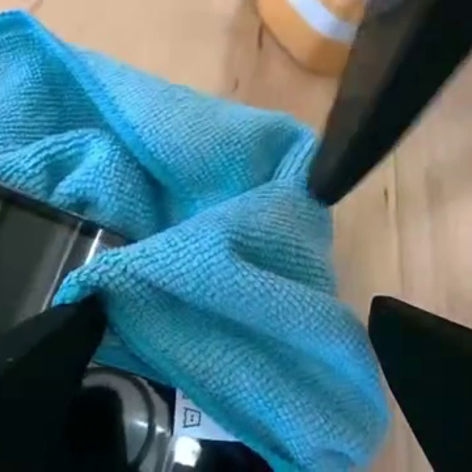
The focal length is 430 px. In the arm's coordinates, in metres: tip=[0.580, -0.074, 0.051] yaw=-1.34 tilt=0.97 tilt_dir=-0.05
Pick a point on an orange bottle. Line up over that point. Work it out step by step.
Orange bottle: at (308, 28)
Where the gripper would land: (233, 313)
Gap right in the picture ≈ 0.049 m
Gap up in the picture ≈ 0.157 m
Picture right, in the arm's axes = (cos(yaw), sin(yaw)) = (cos(-1.34), sin(-1.34)) = (0.229, -0.973)
Picture up, in the arm's axes = (-sin(yaw), cos(yaw)) = (0.973, 0.229)
Move = gap right * picture right + gap up * picture up = 0.049 * (0.229, -0.973) + 0.157 * (0.973, 0.229) = (0.164, -0.012) m
Target = tip + move = (0.580, -0.074) + (0.164, -0.012) = (0.744, -0.086) m
Length of the move = sqrt(0.164^2 + (-0.012)^2) = 0.164 m
Lined up already (within 0.02 m)? 0.164 >= 0.02, so no
